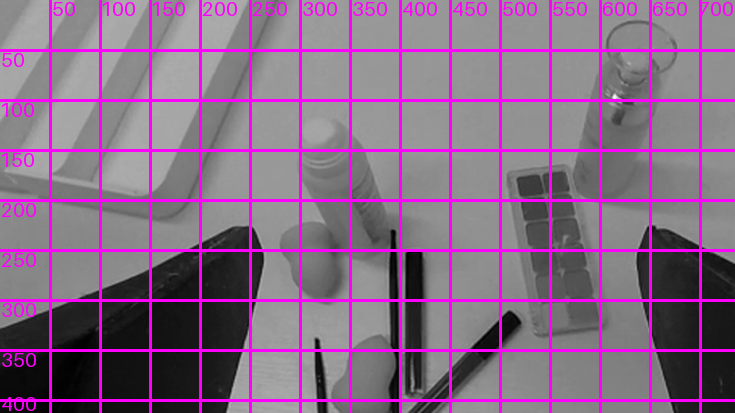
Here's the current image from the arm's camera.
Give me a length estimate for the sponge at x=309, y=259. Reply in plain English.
It comes to about 5.8 cm.

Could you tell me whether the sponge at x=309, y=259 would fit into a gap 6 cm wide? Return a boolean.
true

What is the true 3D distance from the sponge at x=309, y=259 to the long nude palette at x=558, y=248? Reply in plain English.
approx 18.3 cm

